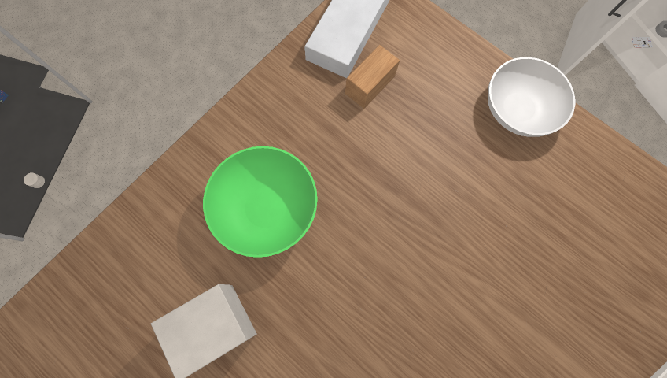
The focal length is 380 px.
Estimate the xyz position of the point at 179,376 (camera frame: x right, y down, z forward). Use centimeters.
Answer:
(-18.0, 22.0, 44.9)

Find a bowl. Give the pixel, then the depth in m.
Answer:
(259, 201), 0.576 m

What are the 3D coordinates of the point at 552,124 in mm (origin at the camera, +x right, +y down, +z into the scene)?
(343, -102, 602)

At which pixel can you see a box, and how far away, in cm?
(203, 330), 46.3 cm

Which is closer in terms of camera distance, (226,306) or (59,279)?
(226,306)

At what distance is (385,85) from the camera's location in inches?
24.84

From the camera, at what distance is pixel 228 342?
46.0 centimetres

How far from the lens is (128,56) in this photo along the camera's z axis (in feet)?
5.519

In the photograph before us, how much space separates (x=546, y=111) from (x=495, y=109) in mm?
108

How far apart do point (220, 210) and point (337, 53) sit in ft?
0.989

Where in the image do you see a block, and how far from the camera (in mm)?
(371,76), 584 mm

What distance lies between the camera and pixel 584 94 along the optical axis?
5.510 ft

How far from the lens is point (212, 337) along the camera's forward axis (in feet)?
1.513

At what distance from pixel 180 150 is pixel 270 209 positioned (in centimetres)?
17.2

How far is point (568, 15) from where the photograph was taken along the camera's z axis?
1784 millimetres

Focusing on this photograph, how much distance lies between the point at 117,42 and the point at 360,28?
152.5cm

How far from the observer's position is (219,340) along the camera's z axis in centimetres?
46.1

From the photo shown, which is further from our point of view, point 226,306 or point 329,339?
point 329,339

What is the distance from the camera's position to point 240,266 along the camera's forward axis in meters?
0.555

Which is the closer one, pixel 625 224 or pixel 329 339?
pixel 329 339
